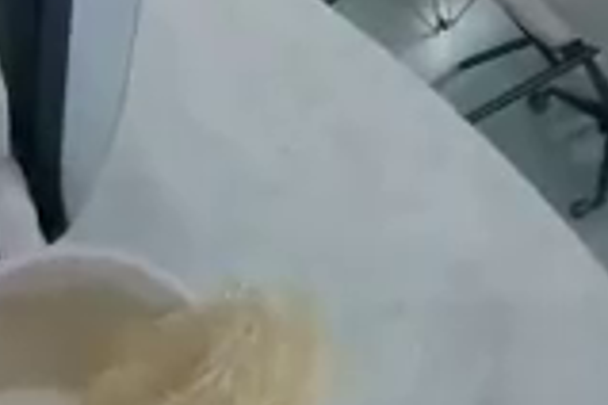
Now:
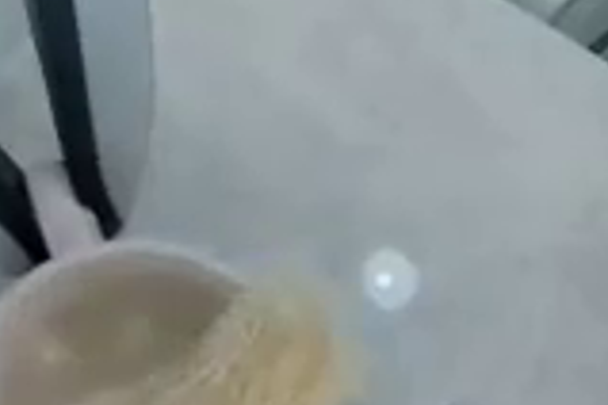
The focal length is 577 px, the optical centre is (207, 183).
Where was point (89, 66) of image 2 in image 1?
[78, 72]
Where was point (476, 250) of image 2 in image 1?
[360, 292]
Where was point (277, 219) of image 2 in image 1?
[187, 241]
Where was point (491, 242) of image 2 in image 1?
[374, 287]
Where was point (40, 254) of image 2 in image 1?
out of view
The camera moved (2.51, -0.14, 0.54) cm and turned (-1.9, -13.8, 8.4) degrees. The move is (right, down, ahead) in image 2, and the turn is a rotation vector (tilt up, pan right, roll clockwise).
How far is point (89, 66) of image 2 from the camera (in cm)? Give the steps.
Same point in image 1: (78, 72)
Lens distortion: small
Corrected for the turn = (78, 72) rotated by (1.9, 13.8, -8.4) degrees = (202, 65)
Shift in x = 202 - 89 = 113 px
Pixels from centre = 202 - 207 = -5 px
Depth = (focal length * move right - pixels from centre * move ahead) / shift = (577 * 2.51 - (-5) * 0.54) / 113 = (1448.27 - (-2.7)) / 113 = 1450.97 / 113 = 12.8 cm
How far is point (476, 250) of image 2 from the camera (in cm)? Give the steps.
Same point in image 1: (360, 292)
Lens distortion: too large to triangulate
Depth ≈ 24.9 cm
